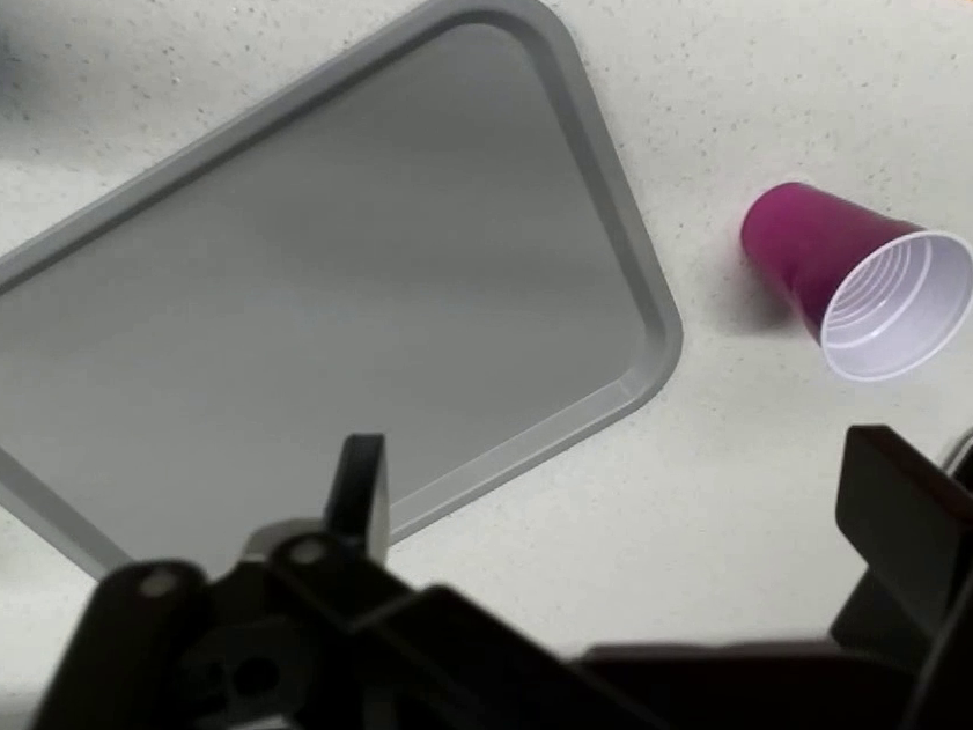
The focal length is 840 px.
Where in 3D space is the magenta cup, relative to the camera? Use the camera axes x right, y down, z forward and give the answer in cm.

25.1, -3.8, 50.3

